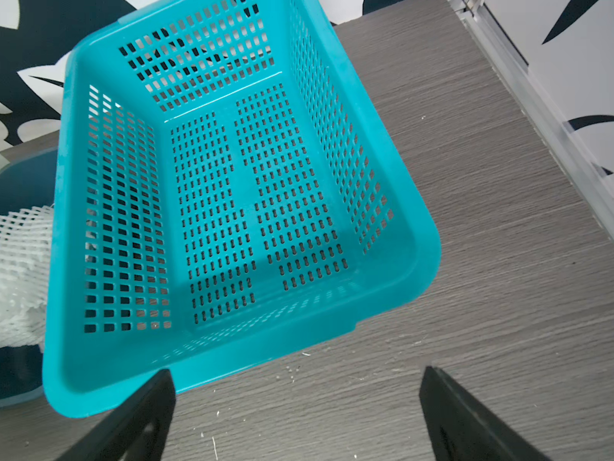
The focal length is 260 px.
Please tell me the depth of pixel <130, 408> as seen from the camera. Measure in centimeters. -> About 7.2 cm.
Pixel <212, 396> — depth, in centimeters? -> It's 24.2 cm away.
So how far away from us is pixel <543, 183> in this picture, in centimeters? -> 24.8 cm from the camera.
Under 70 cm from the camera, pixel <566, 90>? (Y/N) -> Y
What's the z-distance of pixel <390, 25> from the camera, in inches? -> Somewhere near 13.9 in.
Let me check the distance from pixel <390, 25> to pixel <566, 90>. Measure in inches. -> Around 8.7 in.
